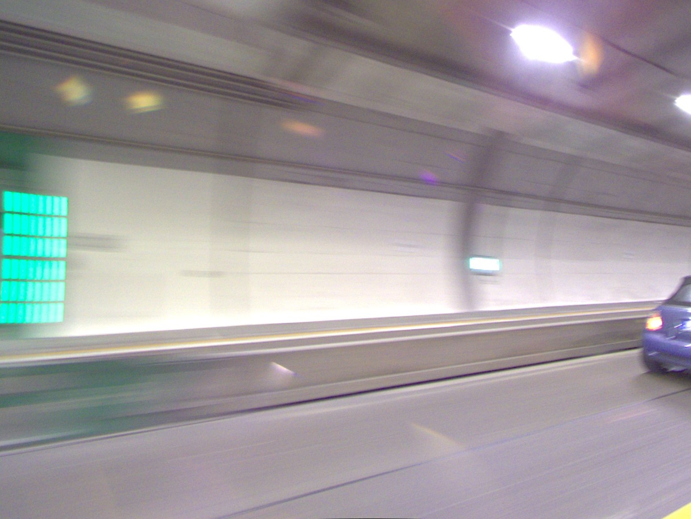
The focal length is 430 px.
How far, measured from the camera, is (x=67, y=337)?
7546 mm

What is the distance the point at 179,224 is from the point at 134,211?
80 centimetres

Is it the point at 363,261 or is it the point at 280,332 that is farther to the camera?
the point at 363,261

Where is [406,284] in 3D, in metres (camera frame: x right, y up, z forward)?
(1.58, -0.64, 10.96)

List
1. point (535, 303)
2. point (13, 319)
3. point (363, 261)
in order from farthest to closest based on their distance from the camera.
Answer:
point (535, 303), point (363, 261), point (13, 319)

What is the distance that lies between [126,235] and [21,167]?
5.96 ft

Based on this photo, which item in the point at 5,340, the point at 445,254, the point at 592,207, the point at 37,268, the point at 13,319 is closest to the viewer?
the point at 5,340

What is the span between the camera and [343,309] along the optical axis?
393 inches

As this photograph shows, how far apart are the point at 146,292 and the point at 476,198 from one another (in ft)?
27.8

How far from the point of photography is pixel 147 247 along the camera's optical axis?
27.4ft

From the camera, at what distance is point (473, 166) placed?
11.2 m

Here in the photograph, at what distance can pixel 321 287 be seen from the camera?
988 cm

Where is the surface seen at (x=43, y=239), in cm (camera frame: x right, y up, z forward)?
(-515, 33, 764)

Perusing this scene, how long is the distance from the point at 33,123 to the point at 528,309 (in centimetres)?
1209

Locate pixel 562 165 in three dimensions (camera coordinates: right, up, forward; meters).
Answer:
(6.55, 2.73, 12.44)

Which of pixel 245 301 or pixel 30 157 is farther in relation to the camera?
pixel 245 301

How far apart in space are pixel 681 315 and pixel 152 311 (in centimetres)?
818

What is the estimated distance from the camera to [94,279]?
794 cm

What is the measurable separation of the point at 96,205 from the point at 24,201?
1.67 m

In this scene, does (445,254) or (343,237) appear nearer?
(343,237)

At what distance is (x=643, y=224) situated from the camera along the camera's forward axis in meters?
15.8

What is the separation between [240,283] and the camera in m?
9.05

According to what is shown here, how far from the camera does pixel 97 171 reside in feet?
25.6
